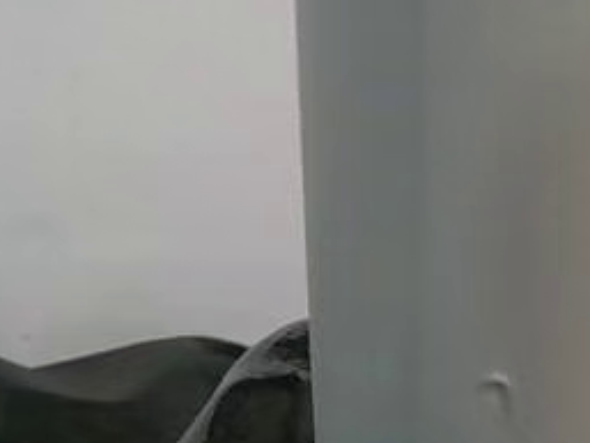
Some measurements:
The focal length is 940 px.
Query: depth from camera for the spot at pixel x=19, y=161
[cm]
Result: around 54.3 cm
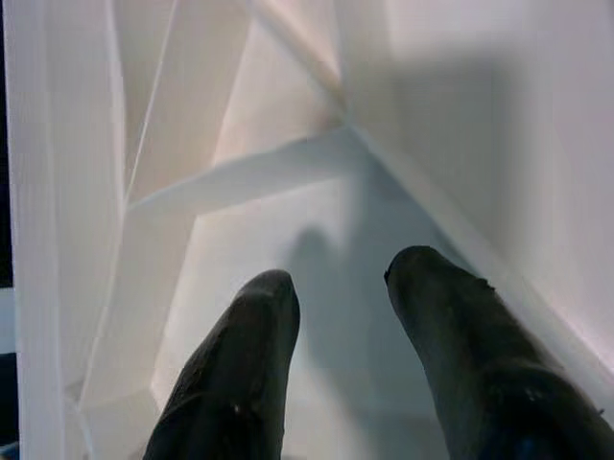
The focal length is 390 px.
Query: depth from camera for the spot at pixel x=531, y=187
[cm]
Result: around 10.1 cm
